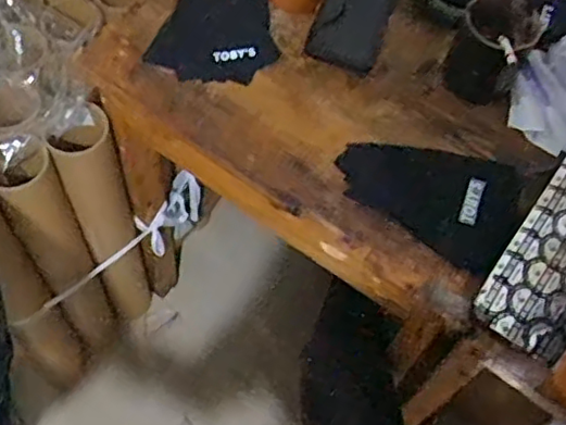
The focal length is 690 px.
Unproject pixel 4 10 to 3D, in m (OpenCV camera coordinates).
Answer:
(-0.346, -0.252, 0.847)

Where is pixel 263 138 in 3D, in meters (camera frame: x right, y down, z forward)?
(-0.021, -0.080, 0.746)

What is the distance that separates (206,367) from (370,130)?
741 mm

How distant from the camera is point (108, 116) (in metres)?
0.881

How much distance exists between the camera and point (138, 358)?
1292 mm

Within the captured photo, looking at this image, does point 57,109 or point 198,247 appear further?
point 198,247

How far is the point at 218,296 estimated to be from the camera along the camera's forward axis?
1579 mm

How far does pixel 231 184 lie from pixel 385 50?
0.232 meters

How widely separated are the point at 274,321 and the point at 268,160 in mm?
716

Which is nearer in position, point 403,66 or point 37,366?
point 403,66

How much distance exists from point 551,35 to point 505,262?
14.00 inches

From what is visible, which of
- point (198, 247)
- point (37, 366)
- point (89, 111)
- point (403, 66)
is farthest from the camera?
point (198, 247)

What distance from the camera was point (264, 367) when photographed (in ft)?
4.475

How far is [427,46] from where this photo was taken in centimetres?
78.1

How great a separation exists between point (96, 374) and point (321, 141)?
2.390 feet

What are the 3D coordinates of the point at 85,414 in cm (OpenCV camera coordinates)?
(-35.1, 35.9, 121.9)

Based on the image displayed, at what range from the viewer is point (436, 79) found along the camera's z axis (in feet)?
2.539

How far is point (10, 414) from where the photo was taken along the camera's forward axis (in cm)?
114.7

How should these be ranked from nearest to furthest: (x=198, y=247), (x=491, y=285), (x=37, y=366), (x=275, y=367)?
(x=491, y=285)
(x=37, y=366)
(x=275, y=367)
(x=198, y=247)

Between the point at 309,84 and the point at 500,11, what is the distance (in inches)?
8.84

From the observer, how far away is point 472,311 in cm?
63.0

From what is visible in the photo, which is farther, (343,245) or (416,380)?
(416,380)

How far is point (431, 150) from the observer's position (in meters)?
0.749
